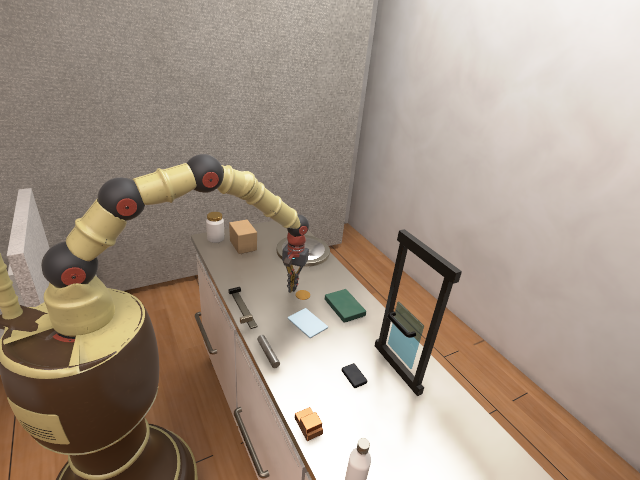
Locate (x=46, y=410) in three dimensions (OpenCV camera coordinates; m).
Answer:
(-0.695, 0.434, 1.023)

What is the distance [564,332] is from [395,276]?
1462mm

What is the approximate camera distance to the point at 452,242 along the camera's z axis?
2729 mm

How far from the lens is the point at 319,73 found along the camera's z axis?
2.598 metres

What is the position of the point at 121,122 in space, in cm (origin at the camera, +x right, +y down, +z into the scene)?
(-107.8, -63.8, 218.5)

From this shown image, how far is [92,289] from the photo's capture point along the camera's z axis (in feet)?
3.545

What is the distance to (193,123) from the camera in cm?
237.1

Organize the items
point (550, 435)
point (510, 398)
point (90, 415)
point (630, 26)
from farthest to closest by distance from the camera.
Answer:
point (510, 398)
point (550, 435)
point (630, 26)
point (90, 415)

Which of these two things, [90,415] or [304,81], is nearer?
[90,415]

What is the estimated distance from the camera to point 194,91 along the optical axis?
2.287 metres

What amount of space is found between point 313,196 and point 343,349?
5.996 ft

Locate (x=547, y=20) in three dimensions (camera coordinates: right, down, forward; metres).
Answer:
(1.090, -1.051, 1.928)

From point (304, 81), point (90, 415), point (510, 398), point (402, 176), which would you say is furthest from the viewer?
point (402, 176)

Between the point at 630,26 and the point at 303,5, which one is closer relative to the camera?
the point at 630,26

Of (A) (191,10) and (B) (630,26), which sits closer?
(B) (630,26)

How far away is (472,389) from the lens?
2.283 meters

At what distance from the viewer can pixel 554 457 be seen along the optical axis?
6.456 feet

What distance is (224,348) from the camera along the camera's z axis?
1720mm

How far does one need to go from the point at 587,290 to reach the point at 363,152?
2001mm

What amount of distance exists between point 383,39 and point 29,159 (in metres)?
2.402

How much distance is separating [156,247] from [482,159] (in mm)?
2122

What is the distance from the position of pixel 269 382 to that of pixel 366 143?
100.09 inches

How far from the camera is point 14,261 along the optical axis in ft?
4.739
